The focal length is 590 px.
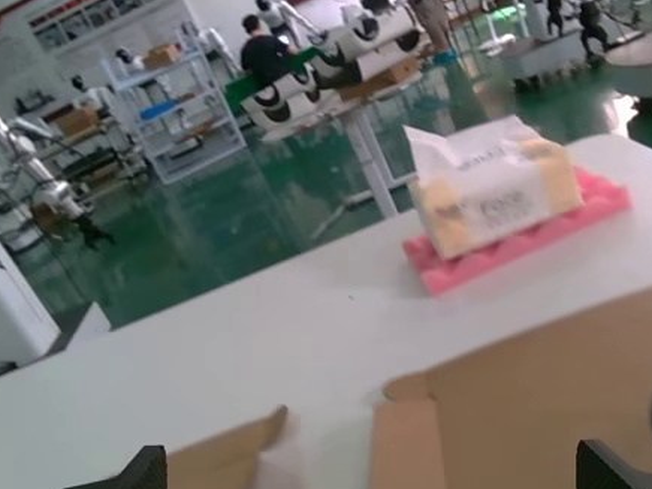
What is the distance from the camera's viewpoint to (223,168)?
222.50 inches

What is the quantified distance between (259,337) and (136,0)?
6.328 metres

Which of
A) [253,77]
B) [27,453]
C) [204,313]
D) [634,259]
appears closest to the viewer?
[634,259]

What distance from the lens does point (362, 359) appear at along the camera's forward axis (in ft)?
1.877

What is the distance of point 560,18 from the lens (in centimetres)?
228.1

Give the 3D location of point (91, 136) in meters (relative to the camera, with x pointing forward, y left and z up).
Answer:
(6.041, 2.393, 1.106)

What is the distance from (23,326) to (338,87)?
1.446 metres

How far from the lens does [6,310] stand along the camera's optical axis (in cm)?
217.1

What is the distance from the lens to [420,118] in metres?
3.909

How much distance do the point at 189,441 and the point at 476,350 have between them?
29.0cm

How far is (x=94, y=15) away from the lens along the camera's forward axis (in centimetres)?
618.9

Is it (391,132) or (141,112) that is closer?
(391,132)

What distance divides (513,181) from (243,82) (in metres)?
5.046

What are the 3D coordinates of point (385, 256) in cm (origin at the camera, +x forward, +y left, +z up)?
(74.2, -7.5, -1.5)

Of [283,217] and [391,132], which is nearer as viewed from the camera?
[283,217]

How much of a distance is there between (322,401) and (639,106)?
2362 millimetres

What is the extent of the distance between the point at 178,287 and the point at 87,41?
430.7cm

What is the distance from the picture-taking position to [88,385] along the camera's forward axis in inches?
31.24

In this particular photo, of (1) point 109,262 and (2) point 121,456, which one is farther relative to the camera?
(1) point 109,262

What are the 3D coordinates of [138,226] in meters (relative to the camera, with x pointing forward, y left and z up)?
(4.907, 1.546, 0.152)

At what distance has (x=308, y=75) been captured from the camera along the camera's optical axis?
1913 millimetres

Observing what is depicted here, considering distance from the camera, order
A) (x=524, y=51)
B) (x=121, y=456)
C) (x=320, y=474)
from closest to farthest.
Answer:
(x=320, y=474) < (x=121, y=456) < (x=524, y=51)

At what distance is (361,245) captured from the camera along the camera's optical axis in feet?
2.624
